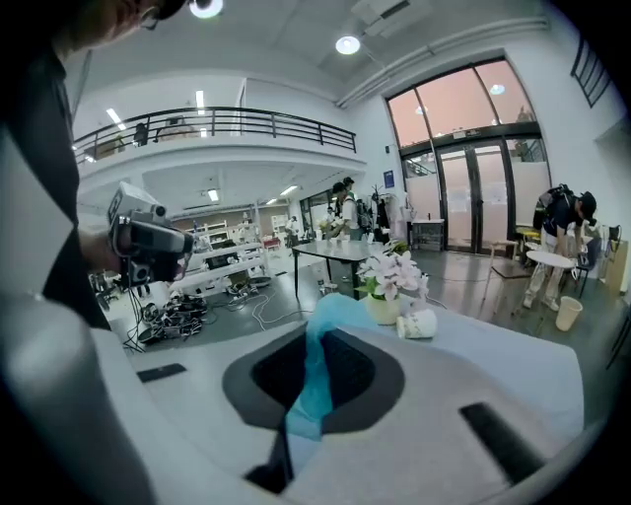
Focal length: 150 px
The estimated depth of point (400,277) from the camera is 34cm.
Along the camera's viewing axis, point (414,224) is 343cm out.
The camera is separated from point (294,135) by 296cm.
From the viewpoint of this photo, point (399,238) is 356cm away.
